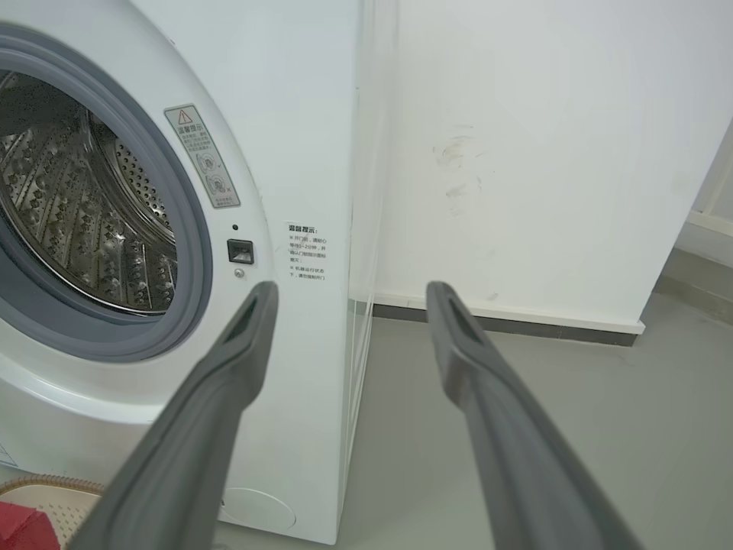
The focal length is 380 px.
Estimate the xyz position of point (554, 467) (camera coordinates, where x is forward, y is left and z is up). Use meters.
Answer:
(0.065, -0.032, -0.033)

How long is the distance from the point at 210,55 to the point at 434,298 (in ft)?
0.768

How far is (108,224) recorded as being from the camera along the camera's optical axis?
561 millimetres

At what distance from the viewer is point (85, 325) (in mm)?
451

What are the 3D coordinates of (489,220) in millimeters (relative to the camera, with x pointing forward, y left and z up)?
(911, -289, 131)

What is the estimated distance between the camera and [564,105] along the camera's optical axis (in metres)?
0.781

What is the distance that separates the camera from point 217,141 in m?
0.285

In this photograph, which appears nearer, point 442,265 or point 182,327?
point 182,327

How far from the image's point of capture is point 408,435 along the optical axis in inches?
29.56

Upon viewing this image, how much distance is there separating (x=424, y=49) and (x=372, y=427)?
76.7 centimetres

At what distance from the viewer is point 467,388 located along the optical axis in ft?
0.286

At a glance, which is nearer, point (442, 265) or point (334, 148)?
point (334, 148)

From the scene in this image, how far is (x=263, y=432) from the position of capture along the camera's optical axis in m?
0.426

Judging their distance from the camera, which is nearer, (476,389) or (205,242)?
(476,389)

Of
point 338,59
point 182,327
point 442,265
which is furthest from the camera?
point 442,265

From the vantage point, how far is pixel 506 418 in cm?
7.5

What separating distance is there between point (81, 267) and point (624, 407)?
1.081m

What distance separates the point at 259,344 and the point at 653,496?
86.7 centimetres

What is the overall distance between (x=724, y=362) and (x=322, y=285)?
1199 mm

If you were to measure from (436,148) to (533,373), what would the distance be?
22.66 inches

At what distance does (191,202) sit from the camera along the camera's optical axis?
0.316 m

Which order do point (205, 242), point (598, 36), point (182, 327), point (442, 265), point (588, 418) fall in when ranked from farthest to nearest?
point (442, 265), point (588, 418), point (598, 36), point (182, 327), point (205, 242)

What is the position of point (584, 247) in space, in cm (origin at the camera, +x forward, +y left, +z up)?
(91.1, -51.3, 6.7)
